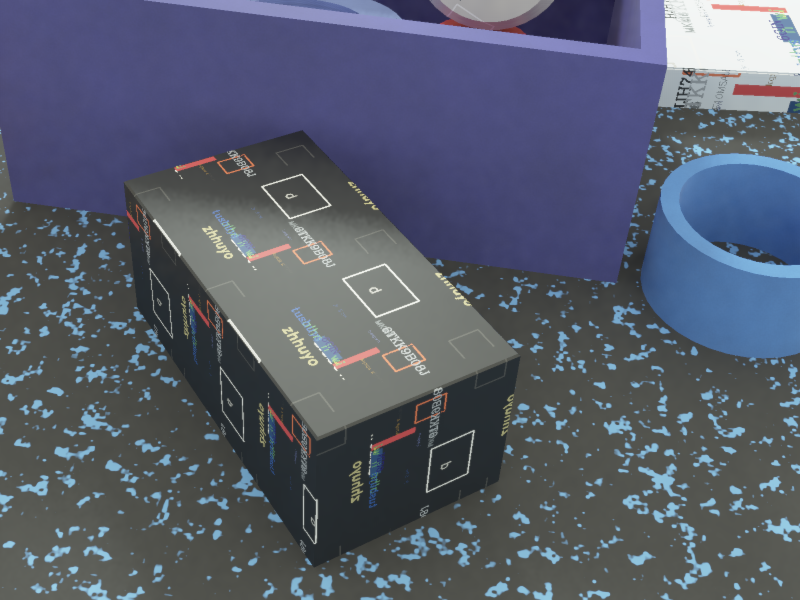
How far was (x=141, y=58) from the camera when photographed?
54.2cm

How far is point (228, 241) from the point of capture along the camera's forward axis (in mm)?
480

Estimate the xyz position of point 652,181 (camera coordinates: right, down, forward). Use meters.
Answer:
(0.135, -0.064, 0.653)

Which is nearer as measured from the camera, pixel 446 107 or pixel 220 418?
pixel 220 418

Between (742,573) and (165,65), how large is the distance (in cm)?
32.4

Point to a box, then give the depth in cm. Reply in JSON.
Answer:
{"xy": [319, 341], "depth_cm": 44.1}

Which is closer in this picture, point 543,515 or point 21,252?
point 543,515

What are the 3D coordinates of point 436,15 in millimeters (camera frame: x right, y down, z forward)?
(21, -167, 718)

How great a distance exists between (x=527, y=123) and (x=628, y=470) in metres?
0.157

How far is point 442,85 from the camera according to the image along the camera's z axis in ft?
1.738

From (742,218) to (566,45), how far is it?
0.151 meters

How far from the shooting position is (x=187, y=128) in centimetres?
56.3

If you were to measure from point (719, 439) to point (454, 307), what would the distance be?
139 millimetres

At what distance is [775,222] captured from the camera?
1.971 ft

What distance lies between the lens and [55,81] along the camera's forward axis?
55.7cm

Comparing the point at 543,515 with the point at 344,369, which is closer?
the point at 344,369

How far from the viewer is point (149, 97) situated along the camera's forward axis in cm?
55.5

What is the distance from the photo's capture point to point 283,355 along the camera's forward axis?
0.434m
